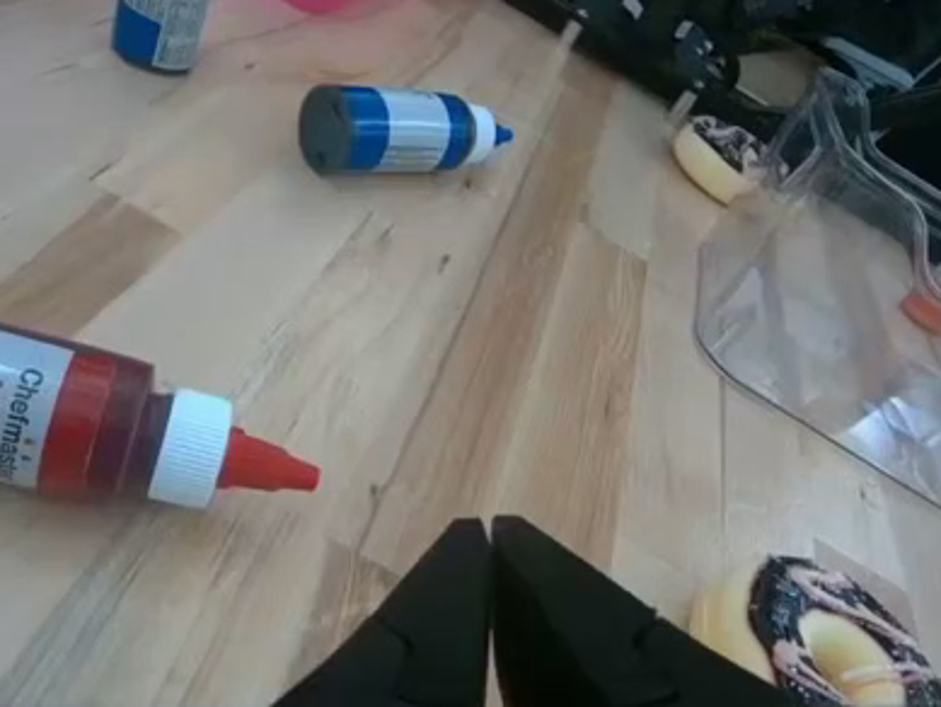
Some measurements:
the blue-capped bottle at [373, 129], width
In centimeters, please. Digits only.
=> 3.3
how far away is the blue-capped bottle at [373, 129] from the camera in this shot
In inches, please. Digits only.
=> 12.7
